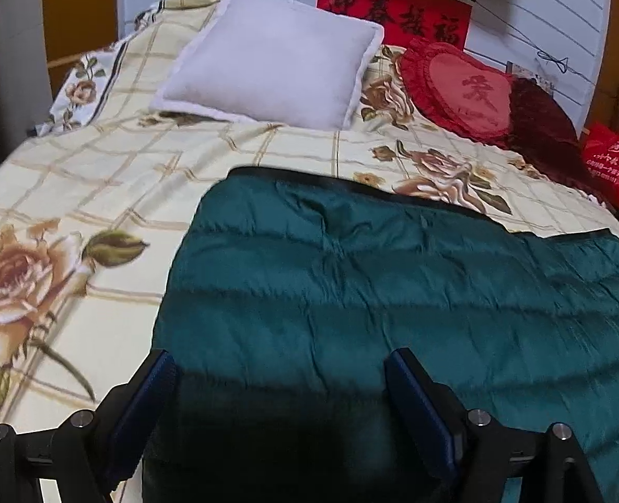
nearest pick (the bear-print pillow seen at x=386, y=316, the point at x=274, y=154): Can't see any bear-print pillow.
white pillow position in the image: x=277, y=62
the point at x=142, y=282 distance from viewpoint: 0.241 m.
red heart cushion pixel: x=459, y=89
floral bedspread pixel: x=73, y=188
